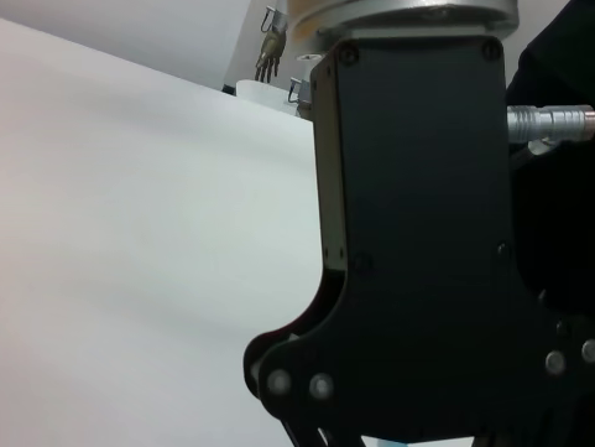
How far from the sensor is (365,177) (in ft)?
0.515

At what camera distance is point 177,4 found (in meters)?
0.742

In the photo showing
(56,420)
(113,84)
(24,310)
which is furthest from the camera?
(113,84)

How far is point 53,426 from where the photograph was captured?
323mm

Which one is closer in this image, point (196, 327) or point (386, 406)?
point (386, 406)

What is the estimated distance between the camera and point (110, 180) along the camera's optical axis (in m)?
0.522

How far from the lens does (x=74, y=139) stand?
0.553 metres

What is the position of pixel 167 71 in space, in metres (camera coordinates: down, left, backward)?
(-0.155, 0.133, -0.772)

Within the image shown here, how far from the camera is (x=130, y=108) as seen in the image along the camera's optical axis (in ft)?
2.082

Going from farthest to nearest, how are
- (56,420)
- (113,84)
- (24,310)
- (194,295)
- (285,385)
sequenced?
(113,84), (194,295), (24,310), (56,420), (285,385)

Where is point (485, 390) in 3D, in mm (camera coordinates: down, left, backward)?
(35, -40, -160)

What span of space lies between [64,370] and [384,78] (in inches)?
10.03

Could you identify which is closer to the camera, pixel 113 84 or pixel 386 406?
pixel 386 406

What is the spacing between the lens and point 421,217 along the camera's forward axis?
15.8 cm

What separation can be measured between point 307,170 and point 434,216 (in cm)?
50.0

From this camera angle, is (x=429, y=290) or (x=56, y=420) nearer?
(x=429, y=290)

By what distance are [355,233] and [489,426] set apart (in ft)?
0.166

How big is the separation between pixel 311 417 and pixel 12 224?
1.084ft

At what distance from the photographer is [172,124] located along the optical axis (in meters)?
0.637

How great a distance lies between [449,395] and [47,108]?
0.494m

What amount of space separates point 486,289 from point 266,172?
470 millimetres

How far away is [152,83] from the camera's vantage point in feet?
2.289

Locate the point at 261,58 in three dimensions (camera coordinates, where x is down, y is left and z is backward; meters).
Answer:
(-0.505, 0.111, -2.335)
